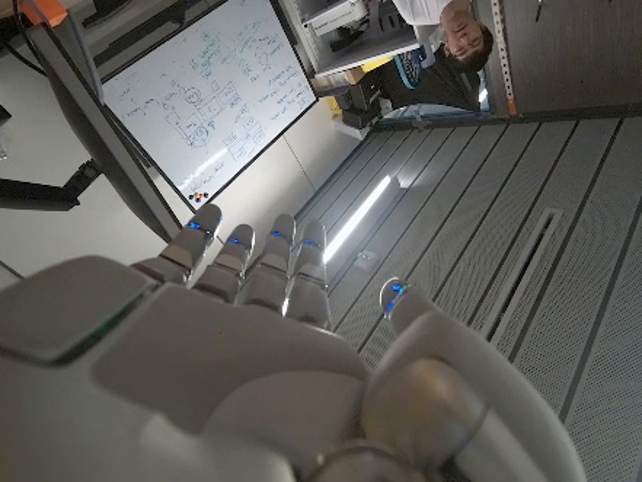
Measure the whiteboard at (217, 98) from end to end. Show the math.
True span ~ 106.5 cm
Edges: (144, 149), (291, 49)
Span in the image = sqrt((291 - 144)**2 + (149 - 49)**2) = 178 px
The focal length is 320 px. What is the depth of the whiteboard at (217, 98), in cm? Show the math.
Distance from the camera = focal length * true span / span in the image = 320 * 106.5 / 178 = 191.5 cm
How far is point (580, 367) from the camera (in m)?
1.103
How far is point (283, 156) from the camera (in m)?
2.429
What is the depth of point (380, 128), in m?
2.873
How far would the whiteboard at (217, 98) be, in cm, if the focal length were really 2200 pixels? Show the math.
Distance from the camera = focal length * true span / span in the image = 2200 * 106.5 / 178 = 1316.3 cm
